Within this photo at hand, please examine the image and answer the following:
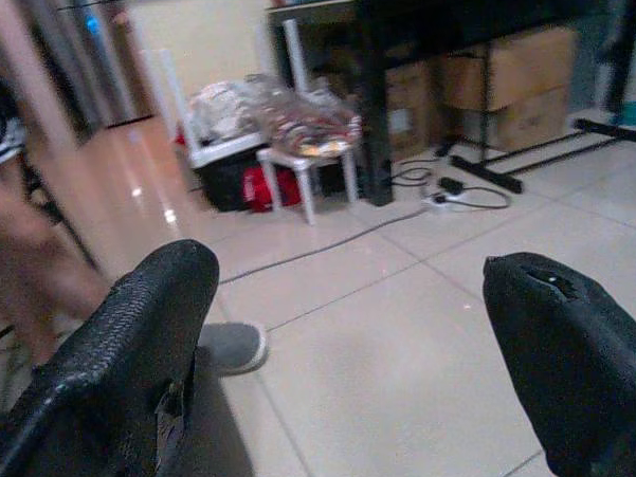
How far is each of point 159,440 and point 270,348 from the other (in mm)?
972

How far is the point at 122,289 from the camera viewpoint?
2.80 inches

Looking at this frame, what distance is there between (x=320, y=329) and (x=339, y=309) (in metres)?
0.079

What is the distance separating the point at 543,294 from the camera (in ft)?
0.248

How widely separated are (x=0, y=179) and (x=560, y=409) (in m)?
1.029

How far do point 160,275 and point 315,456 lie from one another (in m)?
0.802

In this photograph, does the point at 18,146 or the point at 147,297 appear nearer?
the point at 147,297

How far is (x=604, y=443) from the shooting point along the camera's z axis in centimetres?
6.3

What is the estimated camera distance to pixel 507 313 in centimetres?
8.6

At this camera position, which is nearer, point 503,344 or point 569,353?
point 569,353

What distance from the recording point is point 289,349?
0.994 meters

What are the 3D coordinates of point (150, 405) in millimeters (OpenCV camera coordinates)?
(-25, 25, 64)

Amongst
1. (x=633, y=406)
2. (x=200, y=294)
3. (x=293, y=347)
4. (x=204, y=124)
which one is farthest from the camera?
(x=204, y=124)

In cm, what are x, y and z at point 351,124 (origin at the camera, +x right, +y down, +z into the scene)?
(11.0, -35.9, 135.4)

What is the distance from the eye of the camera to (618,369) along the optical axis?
2.44 inches

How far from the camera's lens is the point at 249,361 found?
0.955 m

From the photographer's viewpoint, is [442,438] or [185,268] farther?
[442,438]

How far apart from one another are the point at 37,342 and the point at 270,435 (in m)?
0.664

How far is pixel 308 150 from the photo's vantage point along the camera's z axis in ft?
4.345

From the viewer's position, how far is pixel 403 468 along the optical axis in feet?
2.400

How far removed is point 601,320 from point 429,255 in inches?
46.21

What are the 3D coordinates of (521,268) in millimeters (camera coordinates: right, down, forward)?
(38, 6, 81)

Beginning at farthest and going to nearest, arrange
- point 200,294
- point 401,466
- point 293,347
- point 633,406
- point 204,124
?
point 204,124, point 293,347, point 401,466, point 200,294, point 633,406
